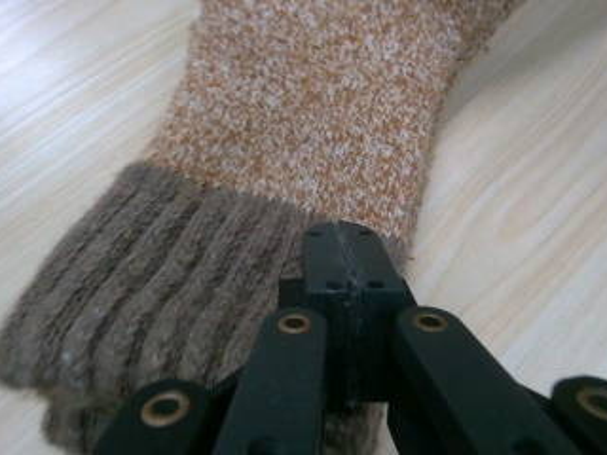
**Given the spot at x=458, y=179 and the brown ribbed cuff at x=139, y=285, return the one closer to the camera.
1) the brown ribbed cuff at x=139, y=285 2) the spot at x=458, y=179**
1

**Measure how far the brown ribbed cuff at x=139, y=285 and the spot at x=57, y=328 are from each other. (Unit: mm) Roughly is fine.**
19 mm

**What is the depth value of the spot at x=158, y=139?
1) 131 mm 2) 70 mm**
1

